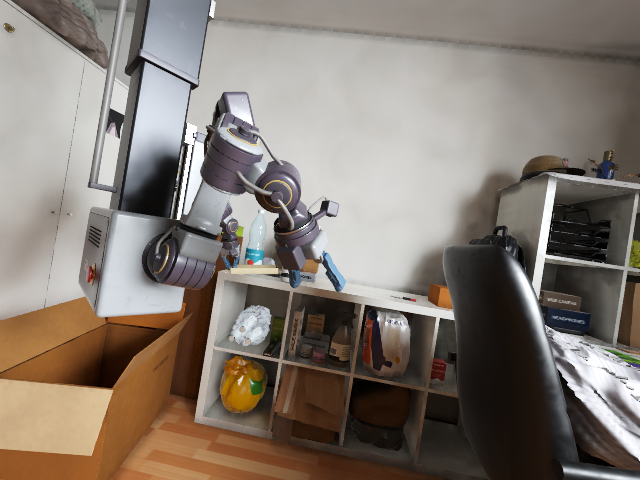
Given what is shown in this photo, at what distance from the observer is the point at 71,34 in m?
1.33

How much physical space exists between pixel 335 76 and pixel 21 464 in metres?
2.27

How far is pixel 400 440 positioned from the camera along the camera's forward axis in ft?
4.50

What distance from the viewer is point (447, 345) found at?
5.612ft

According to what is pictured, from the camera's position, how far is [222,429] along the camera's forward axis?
4.539ft

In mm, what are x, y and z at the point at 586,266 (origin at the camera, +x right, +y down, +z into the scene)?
(1352, 134, 1423)

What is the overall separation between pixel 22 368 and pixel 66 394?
26.4cm

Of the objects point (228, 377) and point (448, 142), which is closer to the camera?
point (228, 377)

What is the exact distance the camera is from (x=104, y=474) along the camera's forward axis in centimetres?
99.1

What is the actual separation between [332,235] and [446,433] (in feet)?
4.26

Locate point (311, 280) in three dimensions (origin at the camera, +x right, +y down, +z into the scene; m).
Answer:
(-0.046, 0.220, 1.525)

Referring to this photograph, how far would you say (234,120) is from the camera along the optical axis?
1.695ft

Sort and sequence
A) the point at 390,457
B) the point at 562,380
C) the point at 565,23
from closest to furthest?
the point at 562,380 → the point at 390,457 → the point at 565,23

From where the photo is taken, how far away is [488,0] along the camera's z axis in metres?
1.43

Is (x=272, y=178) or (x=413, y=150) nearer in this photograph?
(x=272, y=178)

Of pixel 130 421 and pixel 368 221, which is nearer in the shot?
pixel 130 421

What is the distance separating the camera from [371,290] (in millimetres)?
1579

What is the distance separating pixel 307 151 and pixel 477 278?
1.37 meters

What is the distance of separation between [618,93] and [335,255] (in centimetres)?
193.0

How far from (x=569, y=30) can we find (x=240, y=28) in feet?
6.33

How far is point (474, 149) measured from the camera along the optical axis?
1.72 metres

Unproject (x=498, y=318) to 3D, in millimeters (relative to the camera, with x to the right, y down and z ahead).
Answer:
(423, 186, 664)

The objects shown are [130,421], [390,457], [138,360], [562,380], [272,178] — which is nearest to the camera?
[272,178]
